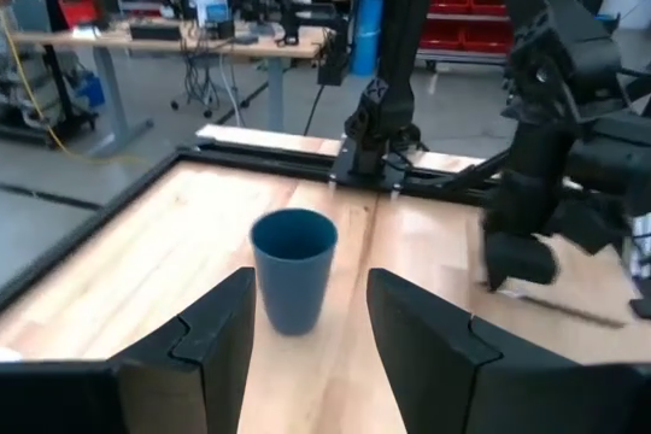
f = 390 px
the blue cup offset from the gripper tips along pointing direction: 23 cm
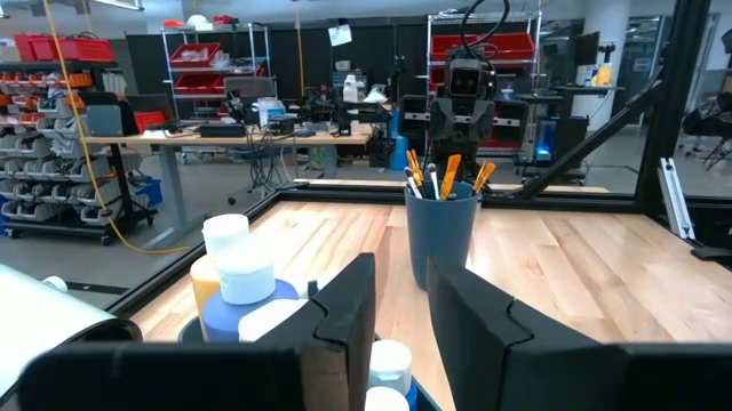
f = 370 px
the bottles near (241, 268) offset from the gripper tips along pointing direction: 10 cm
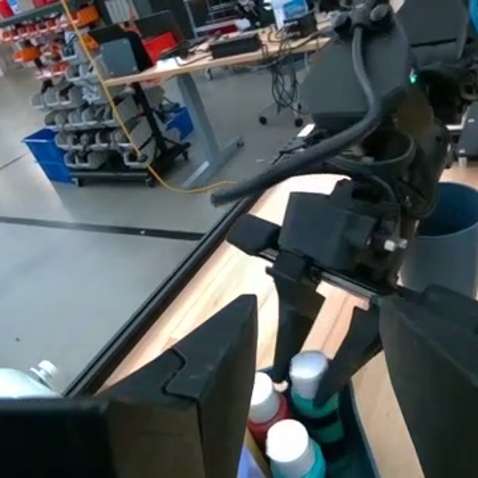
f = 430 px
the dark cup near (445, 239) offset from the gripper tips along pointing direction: 23 cm
